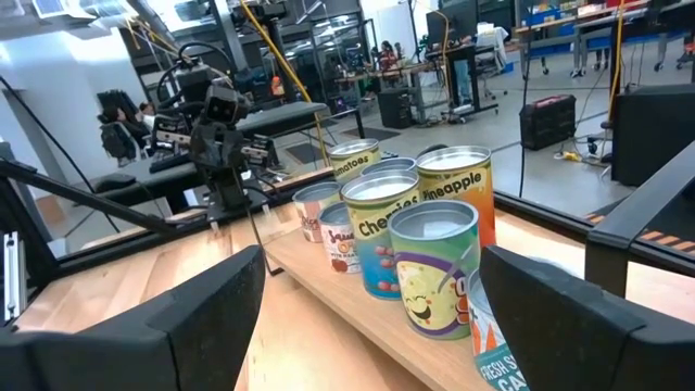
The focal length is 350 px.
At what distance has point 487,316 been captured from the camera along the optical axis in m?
0.200

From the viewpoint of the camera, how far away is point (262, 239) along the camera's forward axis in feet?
2.021

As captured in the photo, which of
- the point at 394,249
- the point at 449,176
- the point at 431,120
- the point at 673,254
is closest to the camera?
the point at 394,249

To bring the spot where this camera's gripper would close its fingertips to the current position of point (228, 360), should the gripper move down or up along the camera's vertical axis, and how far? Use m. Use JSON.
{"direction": "down", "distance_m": 0.019}

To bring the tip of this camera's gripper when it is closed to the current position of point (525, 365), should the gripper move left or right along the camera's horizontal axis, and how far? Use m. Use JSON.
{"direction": "right", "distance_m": 0.034}

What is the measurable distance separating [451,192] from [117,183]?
103.2 cm

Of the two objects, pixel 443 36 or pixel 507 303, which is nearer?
pixel 507 303

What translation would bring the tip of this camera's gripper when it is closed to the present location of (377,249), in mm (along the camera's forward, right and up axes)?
(187, 17, -24)

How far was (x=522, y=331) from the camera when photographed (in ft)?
0.283

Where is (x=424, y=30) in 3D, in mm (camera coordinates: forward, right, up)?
(4521, 1021, 2150)

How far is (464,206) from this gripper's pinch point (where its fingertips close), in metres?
0.171

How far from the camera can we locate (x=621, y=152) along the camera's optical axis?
2165 millimetres

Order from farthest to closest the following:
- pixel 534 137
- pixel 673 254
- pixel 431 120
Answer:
pixel 431 120 → pixel 534 137 → pixel 673 254

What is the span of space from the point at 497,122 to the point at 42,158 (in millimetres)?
5495

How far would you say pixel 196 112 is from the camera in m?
0.595

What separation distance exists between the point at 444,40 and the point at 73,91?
4.494m

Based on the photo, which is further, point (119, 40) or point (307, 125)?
point (119, 40)

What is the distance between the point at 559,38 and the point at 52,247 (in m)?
5.015

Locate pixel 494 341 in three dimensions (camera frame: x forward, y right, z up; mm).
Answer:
(199, 85, -81)

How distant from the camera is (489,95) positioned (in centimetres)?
462.7

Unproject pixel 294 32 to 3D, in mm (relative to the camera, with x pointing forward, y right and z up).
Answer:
(4482, -635, 2115)

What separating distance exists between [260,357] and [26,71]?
5.433 metres

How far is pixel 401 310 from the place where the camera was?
0.983ft

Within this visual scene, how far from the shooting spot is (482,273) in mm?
107

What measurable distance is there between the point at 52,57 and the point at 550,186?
5359 mm

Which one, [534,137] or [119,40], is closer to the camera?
[534,137]

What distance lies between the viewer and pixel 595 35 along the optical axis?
377.0cm
